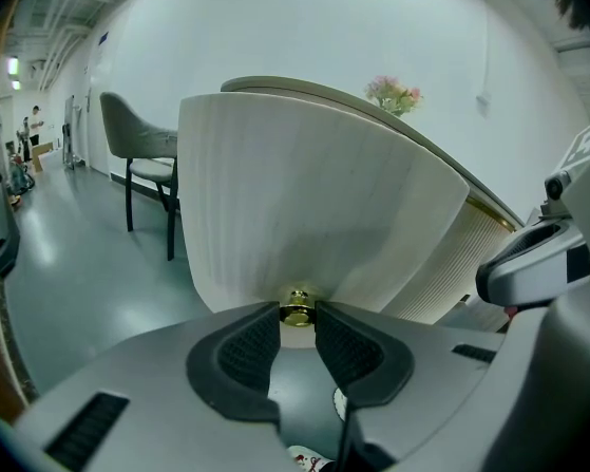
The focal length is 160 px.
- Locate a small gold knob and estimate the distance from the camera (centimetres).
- x=298, y=308, 10.5 cm
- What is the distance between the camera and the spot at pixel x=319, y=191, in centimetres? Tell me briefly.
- Its depth is about 8.7 cm.
